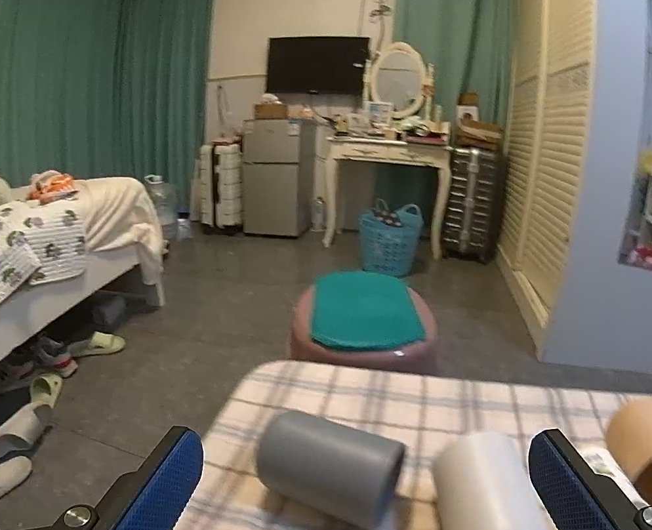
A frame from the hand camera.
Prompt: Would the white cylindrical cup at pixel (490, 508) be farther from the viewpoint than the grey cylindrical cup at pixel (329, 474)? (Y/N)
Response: N

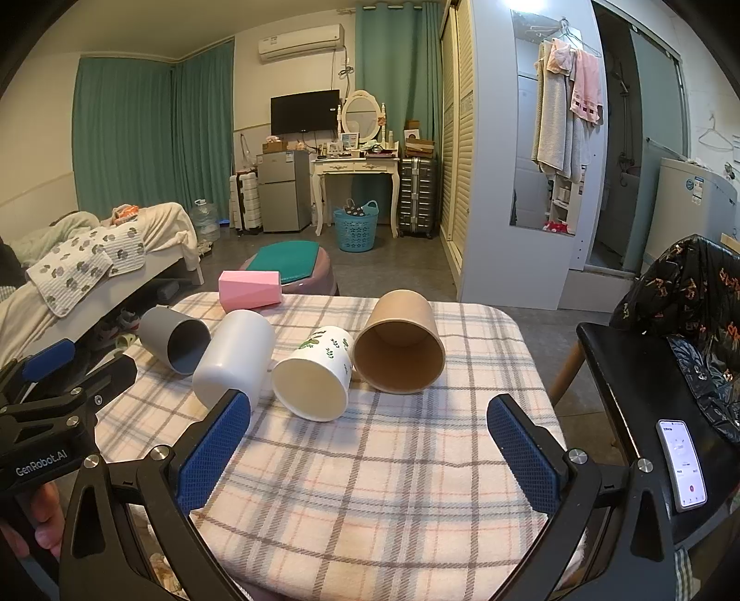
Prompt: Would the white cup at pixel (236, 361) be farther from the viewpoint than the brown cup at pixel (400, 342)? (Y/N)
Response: N

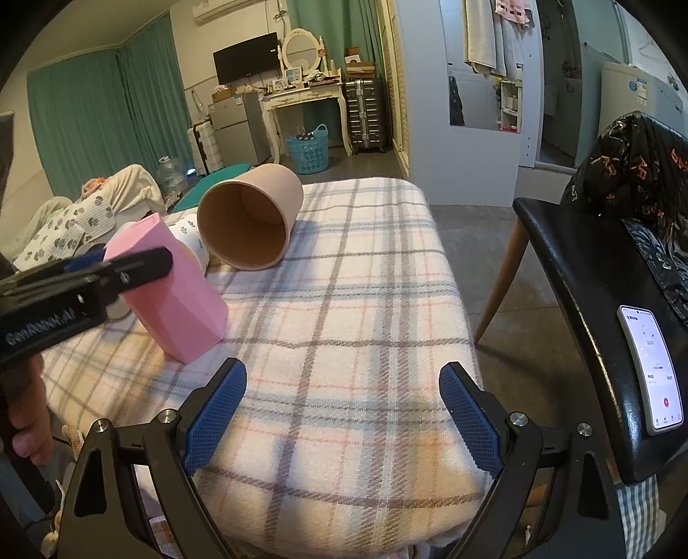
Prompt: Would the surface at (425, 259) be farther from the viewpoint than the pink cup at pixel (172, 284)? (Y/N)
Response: Y

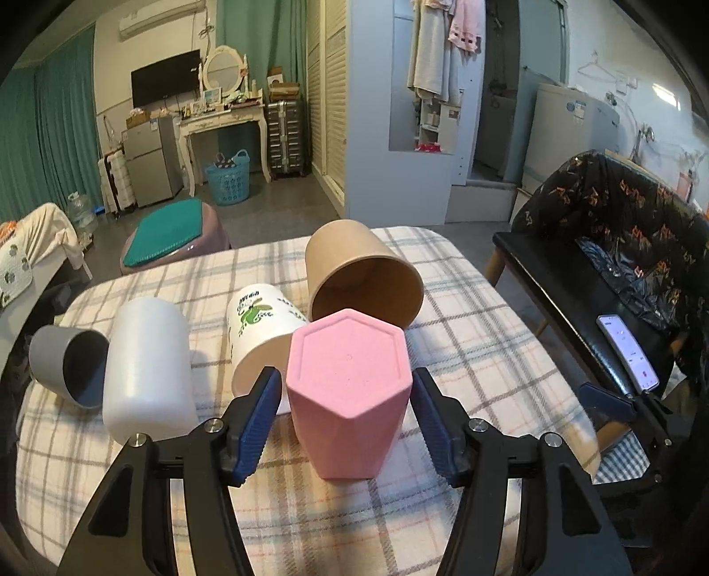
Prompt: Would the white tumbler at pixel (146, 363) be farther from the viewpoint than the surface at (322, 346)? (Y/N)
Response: Y

